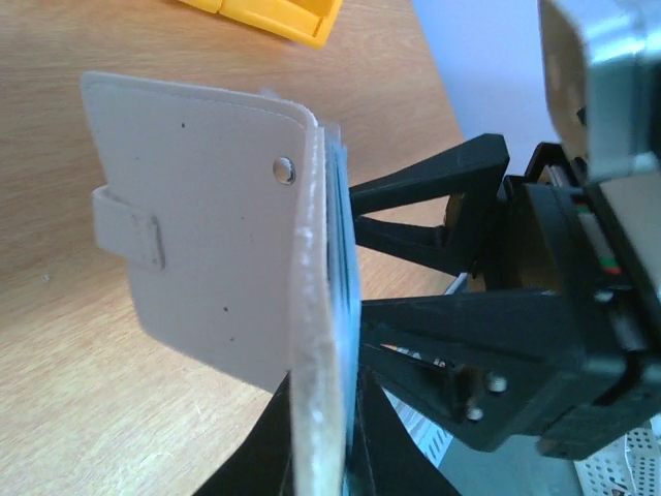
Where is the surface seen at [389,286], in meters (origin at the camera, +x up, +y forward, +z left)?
(-0.046, 0.445, -0.069)

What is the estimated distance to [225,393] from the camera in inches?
10.98

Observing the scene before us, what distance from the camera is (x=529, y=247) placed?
0.433ft

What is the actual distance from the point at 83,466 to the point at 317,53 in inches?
16.45

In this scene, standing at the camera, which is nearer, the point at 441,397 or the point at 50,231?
the point at 441,397

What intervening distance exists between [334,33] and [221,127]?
1.414 feet

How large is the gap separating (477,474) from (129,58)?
554 millimetres

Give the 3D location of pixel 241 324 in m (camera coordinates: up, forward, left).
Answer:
(-0.027, 0.135, 0.029)

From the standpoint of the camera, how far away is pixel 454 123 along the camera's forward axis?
680mm

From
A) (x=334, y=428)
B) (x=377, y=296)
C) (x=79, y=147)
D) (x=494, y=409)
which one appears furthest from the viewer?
(x=377, y=296)

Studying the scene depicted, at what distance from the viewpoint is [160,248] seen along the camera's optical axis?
14.1 centimetres

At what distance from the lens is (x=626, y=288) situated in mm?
107

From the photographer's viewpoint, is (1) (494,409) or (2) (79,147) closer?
(1) (494,409)

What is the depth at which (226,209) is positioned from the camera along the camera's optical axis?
116 mm

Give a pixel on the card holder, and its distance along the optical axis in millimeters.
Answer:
[208,238], 126 millimeters

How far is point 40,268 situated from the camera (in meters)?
0.217

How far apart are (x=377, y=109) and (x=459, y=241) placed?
1.214 ft

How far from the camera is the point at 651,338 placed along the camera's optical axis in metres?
0.100
